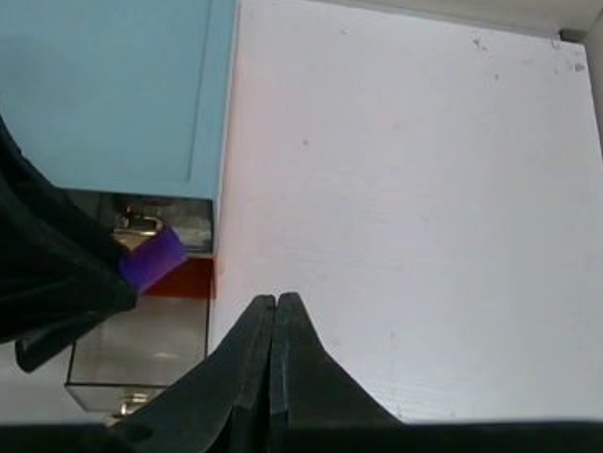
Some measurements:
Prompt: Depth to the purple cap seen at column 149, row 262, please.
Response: 33 cm

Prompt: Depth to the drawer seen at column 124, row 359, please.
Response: 44 cm

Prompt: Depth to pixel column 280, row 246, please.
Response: 50 cm

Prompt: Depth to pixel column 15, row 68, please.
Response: 37 cm

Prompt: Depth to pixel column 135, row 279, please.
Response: 33 cm

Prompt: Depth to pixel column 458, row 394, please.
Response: 46 cm

